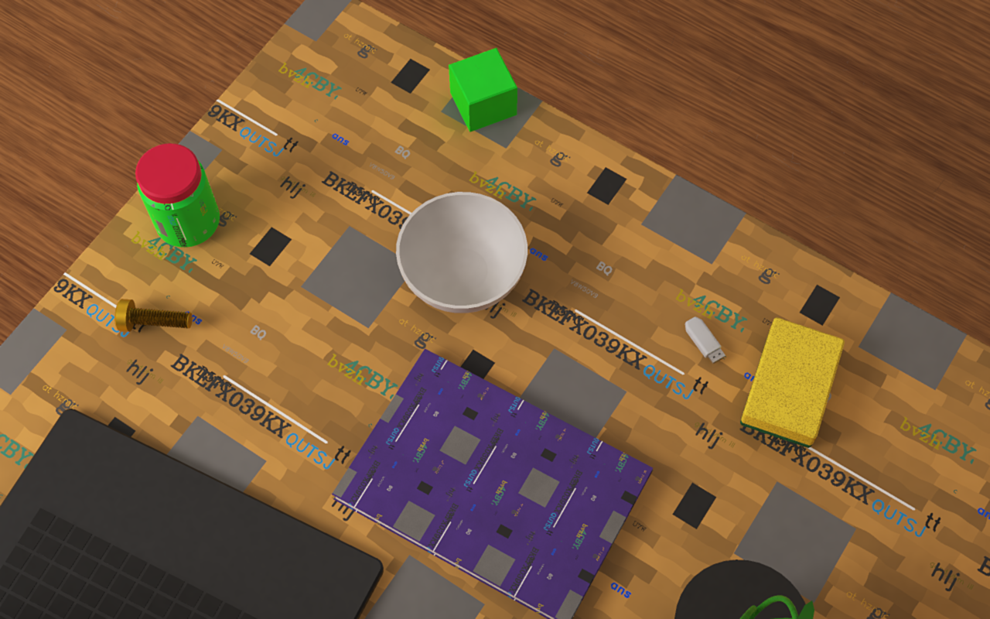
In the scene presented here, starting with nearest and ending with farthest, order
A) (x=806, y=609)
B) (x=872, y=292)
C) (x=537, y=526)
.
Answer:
(x=806, y=609), (x=537, y=526), (x=872, y=292)

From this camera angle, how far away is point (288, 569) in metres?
1.236

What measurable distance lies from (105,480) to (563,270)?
1.528ft

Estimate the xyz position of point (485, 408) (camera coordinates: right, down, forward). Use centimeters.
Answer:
(-0.9, 9.0, 129.6)

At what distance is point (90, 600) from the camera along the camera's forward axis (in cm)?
122.5

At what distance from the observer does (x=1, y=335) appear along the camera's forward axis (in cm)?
222.9

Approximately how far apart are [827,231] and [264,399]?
1254mm

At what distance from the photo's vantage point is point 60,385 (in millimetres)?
1323

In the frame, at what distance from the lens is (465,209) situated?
1369mm

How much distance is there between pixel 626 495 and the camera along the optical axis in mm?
1261

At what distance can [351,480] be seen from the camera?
1267 mm

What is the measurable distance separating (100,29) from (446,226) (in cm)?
133.4

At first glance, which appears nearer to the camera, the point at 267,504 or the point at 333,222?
the point at 267,504

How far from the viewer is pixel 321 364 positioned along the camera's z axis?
52.43 inches

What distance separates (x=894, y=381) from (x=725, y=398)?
15.9 centimetres

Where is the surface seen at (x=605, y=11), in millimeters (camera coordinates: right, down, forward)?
(192, -519, 2488)
